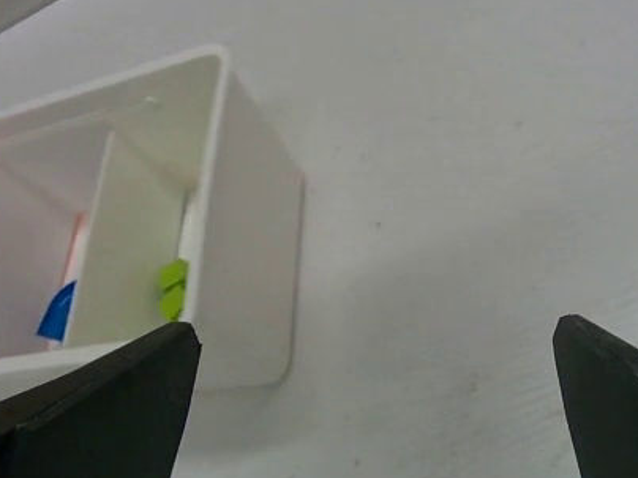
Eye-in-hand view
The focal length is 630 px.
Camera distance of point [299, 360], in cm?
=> about 30.7 cm
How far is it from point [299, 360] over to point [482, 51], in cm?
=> about 19.1 cm
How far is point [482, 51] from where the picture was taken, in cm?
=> about 33.4 cm
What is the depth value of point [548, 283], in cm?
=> about 26.3 cm
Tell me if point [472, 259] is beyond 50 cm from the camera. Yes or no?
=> no
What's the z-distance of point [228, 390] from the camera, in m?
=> about 0.319 m
